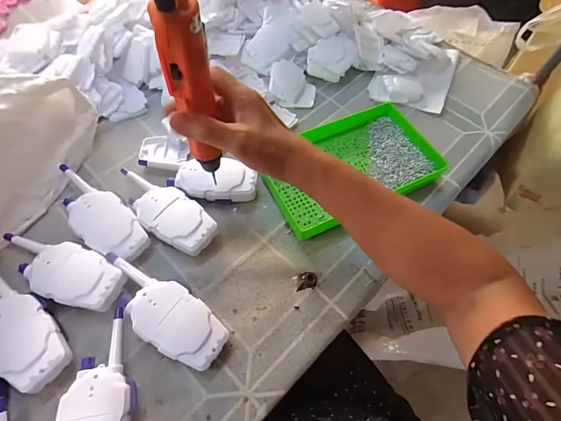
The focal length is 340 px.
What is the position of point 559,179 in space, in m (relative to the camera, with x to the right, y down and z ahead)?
(0.483, -0.054, 0.584)

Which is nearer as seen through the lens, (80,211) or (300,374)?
(300,374)

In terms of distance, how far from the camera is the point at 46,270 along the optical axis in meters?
0.376

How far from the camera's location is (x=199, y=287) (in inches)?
16.09

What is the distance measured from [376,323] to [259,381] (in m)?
0.763

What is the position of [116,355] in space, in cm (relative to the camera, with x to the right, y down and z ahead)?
(-17.0, 15.0, 35.1)

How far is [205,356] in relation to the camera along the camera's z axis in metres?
0.345

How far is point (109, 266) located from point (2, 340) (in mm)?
117

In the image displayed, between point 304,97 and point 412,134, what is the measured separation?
0.609 ft

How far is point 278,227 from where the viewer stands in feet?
1.505

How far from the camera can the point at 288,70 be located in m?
0.560

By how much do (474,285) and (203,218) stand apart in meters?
0.296

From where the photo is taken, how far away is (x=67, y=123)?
0.496 metres

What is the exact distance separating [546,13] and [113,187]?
0.709 m

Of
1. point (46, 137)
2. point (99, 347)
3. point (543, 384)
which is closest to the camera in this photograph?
point (543, 384)

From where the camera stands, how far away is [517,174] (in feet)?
2.123

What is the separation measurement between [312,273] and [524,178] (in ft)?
1.575

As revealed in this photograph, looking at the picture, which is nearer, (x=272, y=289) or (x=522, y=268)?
(x=272, y=289)

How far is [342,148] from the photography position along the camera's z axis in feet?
1.686

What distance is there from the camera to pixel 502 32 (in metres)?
0.749

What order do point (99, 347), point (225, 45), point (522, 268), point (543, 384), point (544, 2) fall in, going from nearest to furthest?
1. point (543, 384)
2. point (99, 347)
3. point (225, 45)
4. point (544, 2)
5. point (522, 268)

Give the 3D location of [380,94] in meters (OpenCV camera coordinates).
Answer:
(0.170, -0.195, 0.570)
